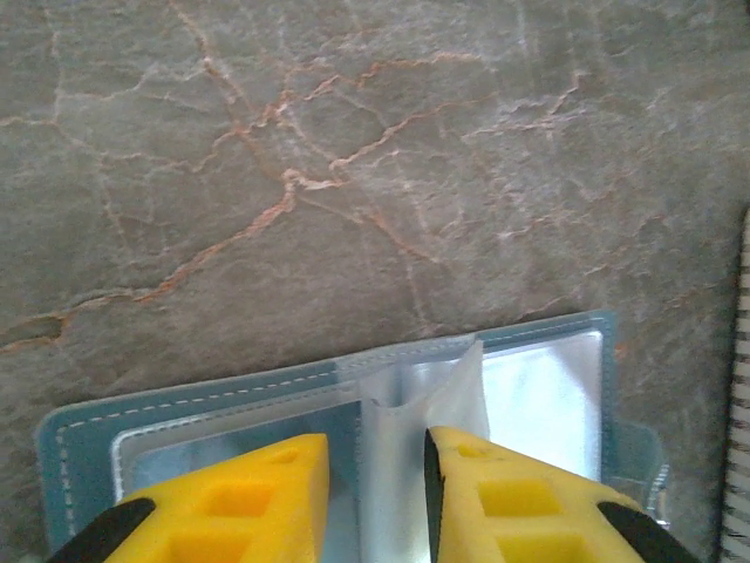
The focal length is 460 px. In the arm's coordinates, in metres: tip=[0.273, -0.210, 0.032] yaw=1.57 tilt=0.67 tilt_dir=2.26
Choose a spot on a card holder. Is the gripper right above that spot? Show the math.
Card holder: at (82, 440)
Where the gripper would land: (333, 425)
Gap right in the picture ~ -0.051 m
Gap up in the picture ~ 0.006 m, ignoring height (the point only appears below the landing spot because of the viewpoint)
Picture right, in the arm's axes = (cos(yaw), sin(yaw)) = (cos(1.57), sin(1.57)) = (0.001, 1.000)
Picture up, in the arm's axes = (-sin(yaw), cos(yaw)) = (-1.000, 0.001)
Move = gap right * picture right + gap up * picture up = -0.051 * (0.001, 1.000) + 0.006 * (-1.000, 0.001) = (-0.006, -0.051) m
Target = tip + move = (0.273, -0.210) + (-0.006, -0.051) = (0.267, -0.261) m
Length of the move = sqrt((-0.006)**2 + (-0.051)**2) = 0.051 m
Lined up (within 0.02 m)? 0.051 >= 0.02, so no
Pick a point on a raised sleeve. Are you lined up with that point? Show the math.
Raised sleeve: at (457, 381)
Where the gripper would land: (333, 425)
Gap right in the picture ~ 0.037 m
Gap up in the picture ~ 0.005 m
Picture right, in the arm's axes = (cos(yaw), sin(yaw)) = (cos(1.57), sin(1.57)) = (0.001, 1.000)
Picture up, in the arm's axes = (-sin(yaw), cos(yaw)) = (-1.000, 0.001)
Move = gap right * picture right + gap up * picture up = 0.037 * (0.001, 1.000) + 0.005 * (-1.000, 0.001) = (-0.005, 0.037) m
Target = tip + move = (0.273, -0.210) + (-0.005, 0.037) = (0.268, -0.173) m
Length of the move = sqrt((-0.005)**2 + 0.037**2) = 0.037 m
Lined up (within 0.02 m)? 0.037 >= 0.02, so no
